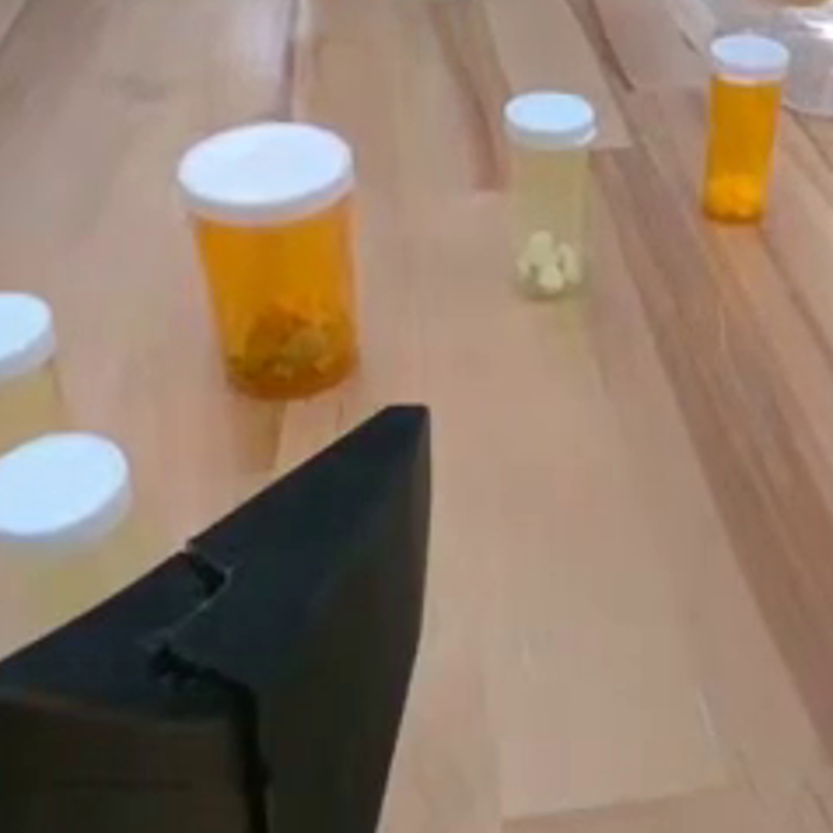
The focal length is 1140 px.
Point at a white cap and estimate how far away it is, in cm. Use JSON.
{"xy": [264, 173], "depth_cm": 29.9}
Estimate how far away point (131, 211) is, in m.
0.41
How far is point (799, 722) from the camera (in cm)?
24.2
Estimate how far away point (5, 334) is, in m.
0.25
